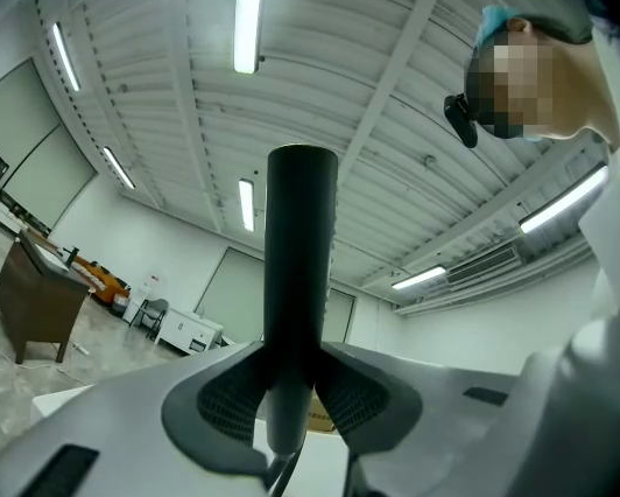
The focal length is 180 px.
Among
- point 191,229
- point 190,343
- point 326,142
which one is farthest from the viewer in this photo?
point 191,229

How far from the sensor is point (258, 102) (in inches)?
58.68

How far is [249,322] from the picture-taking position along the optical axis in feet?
11.47

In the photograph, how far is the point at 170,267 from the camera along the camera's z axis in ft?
11.02

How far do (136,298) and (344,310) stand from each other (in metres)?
4.74

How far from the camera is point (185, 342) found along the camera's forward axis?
244.8 cm

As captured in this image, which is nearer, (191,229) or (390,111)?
(390,111)

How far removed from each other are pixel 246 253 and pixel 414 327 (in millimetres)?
4639

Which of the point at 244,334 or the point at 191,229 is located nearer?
the point at 244,334

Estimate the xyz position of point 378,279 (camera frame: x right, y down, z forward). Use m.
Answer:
(1.467, 0.650, 3.666)

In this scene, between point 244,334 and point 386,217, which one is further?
point 244,334

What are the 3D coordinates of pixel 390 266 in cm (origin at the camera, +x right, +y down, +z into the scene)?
(159.4, 34.3, 334.0)

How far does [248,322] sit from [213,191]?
2.77m

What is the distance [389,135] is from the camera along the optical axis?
1.50 m

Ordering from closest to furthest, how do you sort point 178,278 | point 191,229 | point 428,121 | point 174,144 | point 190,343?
point 428,121, point 174,144, point 190,343, point 178,278, point 191,229

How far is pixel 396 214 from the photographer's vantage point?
230.6 cm

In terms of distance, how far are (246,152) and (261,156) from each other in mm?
221

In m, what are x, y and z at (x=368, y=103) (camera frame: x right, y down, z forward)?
(0.505, -1.185, 1.203)

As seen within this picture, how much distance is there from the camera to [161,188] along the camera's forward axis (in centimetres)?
317.5

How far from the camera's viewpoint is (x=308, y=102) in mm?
1430

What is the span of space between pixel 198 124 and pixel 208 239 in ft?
9.33

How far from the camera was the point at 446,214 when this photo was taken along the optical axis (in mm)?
1997

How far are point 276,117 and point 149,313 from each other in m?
4.03
